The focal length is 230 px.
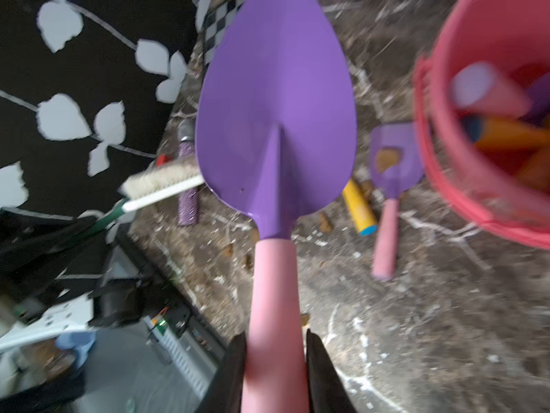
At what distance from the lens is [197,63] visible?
2.074 ft

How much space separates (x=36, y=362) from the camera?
0.644 metres

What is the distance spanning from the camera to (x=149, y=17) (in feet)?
1.972

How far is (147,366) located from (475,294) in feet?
2.198

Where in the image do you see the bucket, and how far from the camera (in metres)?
(517, 32), 0.211 metres

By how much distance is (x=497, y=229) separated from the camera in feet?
0.693

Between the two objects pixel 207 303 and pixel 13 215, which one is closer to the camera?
pixel 13 215

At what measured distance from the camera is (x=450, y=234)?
29.7 centimetres

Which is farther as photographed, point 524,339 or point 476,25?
point 524,339

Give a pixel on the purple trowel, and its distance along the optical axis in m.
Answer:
(276, 107), 0.107 m

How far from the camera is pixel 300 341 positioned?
7.9cm

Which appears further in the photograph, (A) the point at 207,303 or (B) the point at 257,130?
(A) the point at 207,303

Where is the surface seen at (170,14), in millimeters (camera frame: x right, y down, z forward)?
(-284, -484, 634)

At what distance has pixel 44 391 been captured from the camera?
613mm

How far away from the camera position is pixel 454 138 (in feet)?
0.524

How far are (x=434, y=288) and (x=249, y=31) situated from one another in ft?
1.097

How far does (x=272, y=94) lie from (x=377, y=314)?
0.322 metres

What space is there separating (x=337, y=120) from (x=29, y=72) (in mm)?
689

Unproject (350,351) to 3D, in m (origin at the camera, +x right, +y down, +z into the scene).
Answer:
(0.109, 0.196, 0.333)
